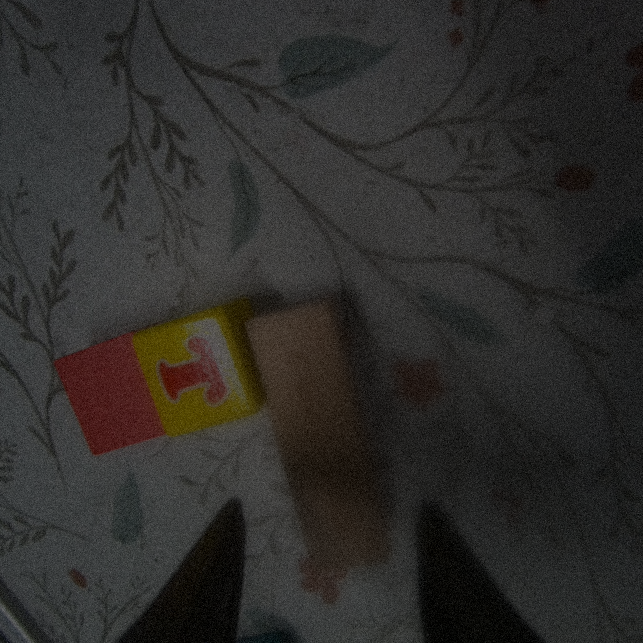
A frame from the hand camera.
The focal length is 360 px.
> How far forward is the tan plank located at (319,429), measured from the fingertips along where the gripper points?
16 millimetres.
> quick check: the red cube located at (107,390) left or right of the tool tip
Left.
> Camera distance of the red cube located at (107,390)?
107 millimetres.
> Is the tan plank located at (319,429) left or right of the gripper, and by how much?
Left 2 millimetres.
